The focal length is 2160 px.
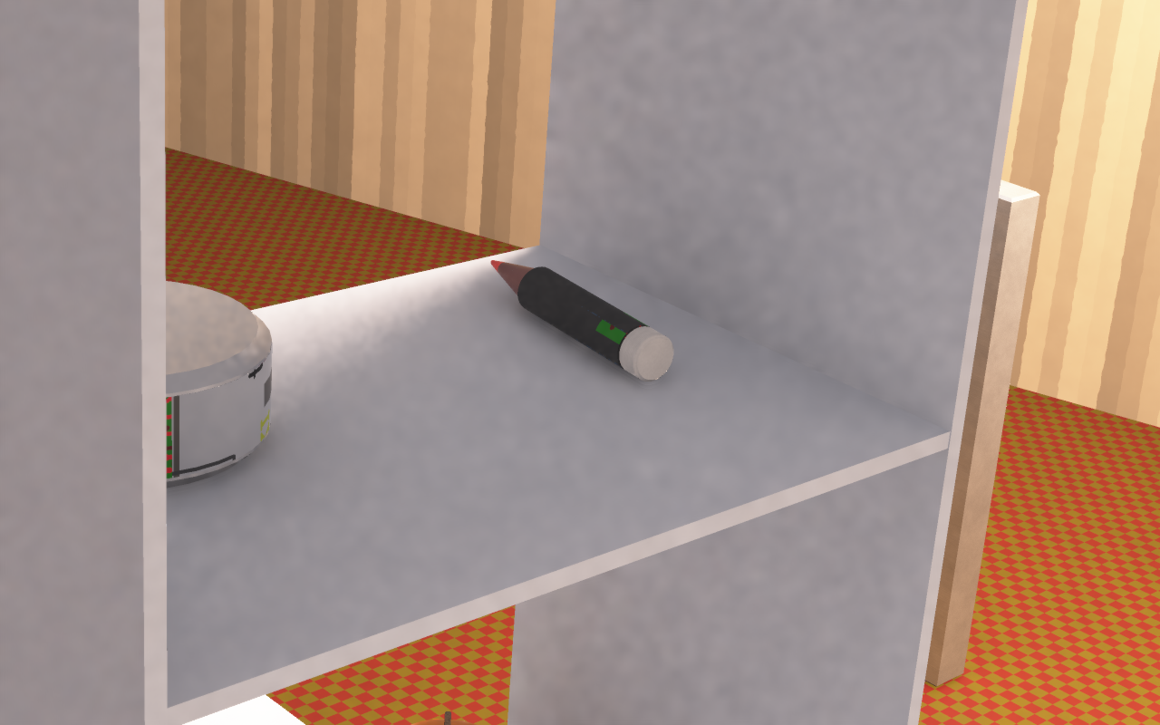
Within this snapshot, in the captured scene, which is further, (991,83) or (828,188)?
(828,188)

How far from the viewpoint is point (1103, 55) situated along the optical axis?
376.9cm

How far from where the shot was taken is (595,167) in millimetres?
791

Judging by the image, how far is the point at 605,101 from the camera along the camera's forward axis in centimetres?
77.9

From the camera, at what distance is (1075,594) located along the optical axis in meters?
3.293

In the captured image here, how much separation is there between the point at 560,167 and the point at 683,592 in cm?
16.5

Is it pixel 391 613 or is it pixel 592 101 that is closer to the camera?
pixel 391 613

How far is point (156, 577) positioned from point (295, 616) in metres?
0.066

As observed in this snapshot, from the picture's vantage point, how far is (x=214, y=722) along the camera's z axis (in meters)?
1.358

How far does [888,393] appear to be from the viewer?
2.313ft

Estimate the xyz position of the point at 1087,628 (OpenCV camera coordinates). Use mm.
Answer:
(752, 394, 3198)

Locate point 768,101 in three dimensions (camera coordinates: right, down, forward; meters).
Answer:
(0.063, -0.087, 0.719)

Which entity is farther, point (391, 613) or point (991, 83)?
point (991, 83)

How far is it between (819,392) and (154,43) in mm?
323

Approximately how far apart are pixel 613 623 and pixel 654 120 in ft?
0.663

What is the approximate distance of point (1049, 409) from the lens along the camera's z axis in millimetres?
3958

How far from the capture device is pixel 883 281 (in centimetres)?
69.7
